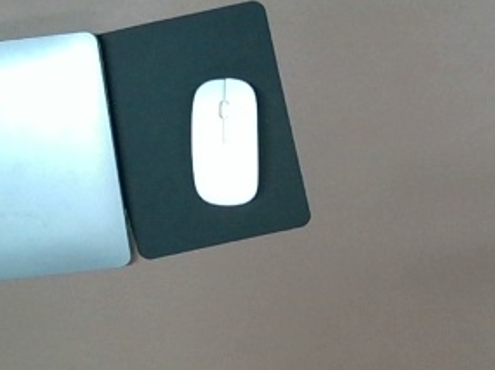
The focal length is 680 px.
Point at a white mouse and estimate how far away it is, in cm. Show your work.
Position in the image: (226, 115)
Endpoints: (224, 79), (224, 205)
Span in the image = 205 − 79 = 126 px
Physical span ≈ 11.3 cm
Distance from the camera = focal length × physical span / span in the image = 680 × 11.3 / 126 = 61.0 cm
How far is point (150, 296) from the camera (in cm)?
63.0
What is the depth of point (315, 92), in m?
0.610
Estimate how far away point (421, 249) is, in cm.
63.6
